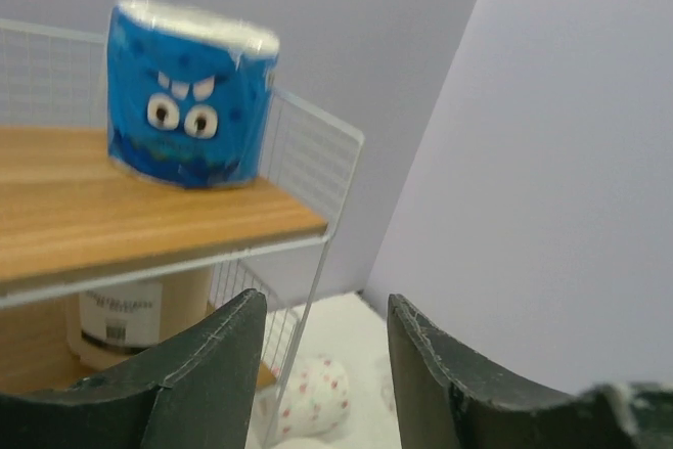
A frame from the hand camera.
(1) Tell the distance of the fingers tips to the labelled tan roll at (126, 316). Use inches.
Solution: about 9.1 in
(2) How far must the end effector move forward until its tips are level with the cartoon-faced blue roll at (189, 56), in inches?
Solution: about 6.8 in
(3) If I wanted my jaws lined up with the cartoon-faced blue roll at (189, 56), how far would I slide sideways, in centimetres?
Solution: left by 8.6 cm
